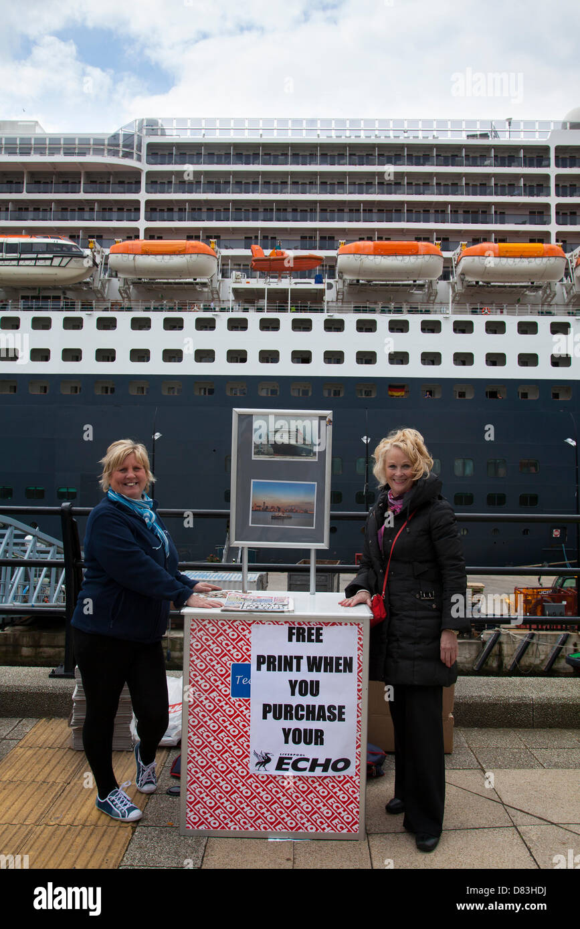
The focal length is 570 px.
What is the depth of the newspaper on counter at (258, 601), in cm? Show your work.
Endpoints: (223, 601), (294, 603)
Actual size ≈ 29.3 cm
Size in pixels = √((294 − 223)² + (603 − 601)²) = 71 px
Distance = focal length × actual size ÷ size in pixels = 570 × 29.3 ÷ 71 = 235.2 cm
